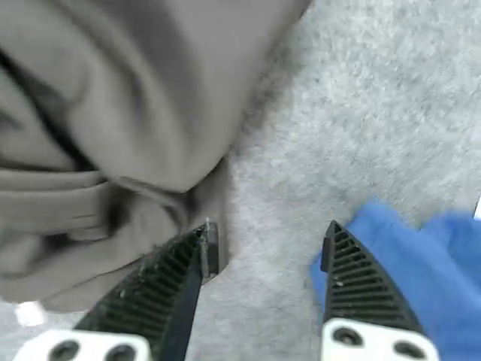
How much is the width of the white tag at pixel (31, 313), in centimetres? 1.5 centimetres
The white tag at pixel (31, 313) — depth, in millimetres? 180 millimetres
